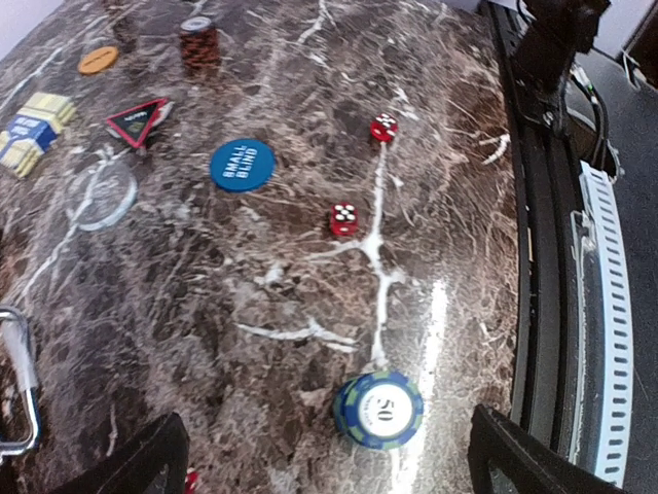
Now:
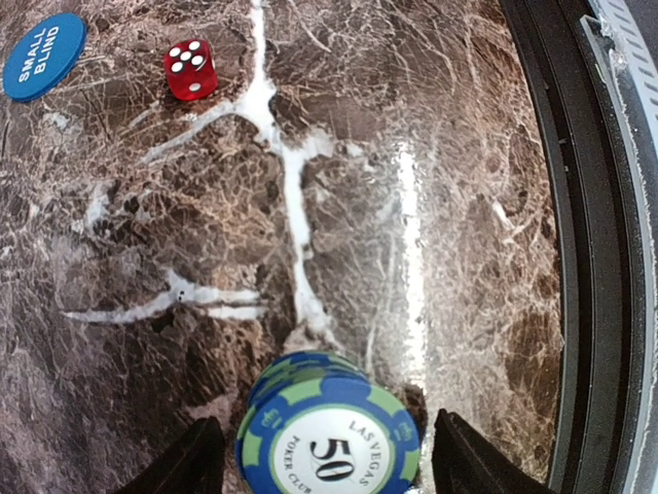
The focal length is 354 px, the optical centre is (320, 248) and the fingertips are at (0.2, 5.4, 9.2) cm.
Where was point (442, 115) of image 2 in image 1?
[463, 272]
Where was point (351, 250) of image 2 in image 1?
[404, 331]
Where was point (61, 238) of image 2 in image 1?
[246, 283]
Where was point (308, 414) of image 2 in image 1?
[381, 385]
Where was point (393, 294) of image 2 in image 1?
[420, 357]
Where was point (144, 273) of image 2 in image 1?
[296, 316]
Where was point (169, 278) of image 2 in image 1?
[310, 322]
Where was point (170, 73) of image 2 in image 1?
[334, 219]
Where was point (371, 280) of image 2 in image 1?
[411, 347]
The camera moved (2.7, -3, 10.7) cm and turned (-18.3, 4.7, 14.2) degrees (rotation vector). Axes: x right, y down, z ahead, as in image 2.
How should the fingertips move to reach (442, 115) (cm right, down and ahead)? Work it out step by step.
Same point in image 1: (463, 272)
Lens distortion: too large to triangulate
Estimated depth ~ 11.7 cm
Right of the camera ~ 4.4 cm
Down from the camera ~ -4.8 cm
Offset = (right, down, depth) - fingertips = (4.4, -4.8, 11.7) - (0.2, 5.4, 9.2) = (4.2, -10.2, 2.5) cm
Is that point where the fingertips would close? no
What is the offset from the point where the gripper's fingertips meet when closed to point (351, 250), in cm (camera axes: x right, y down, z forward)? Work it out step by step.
Same point in image 1: (404, 331)
Lens distortion: small
Without the rotation = (404, 331) rotated by (18.3, -4.7, -14.2) degrees = (376, 198)
Parallax in y = 198 - 250 = -52 px
Pixels from centre = 198 - 248 = -50 px
Depth = (focal length * move down - pixels from centre * move ahead) / parallax = (354 * (-3) - (-50) * 10.7) / (-52) = (-1062 - (-535)) / (-52) = -527 / (-52) = 10.1 cm
Right of the camera = (x - centre x) * depth / focal length = (351 - 320) * 10.1 / 354 = 0.9 cm
Down from the camera = (y - centre y) * depth / focal length = (250 - 248) * 10.1 / 354 = 0.1 cm
Offset = (right, down, depth) - fingertips = (0.9, 0.1, 10.1) - (0.2, 5.4, 9.2) = (0.7, -5.3, 0.9) cm
Is that point where the fingertips would close? no
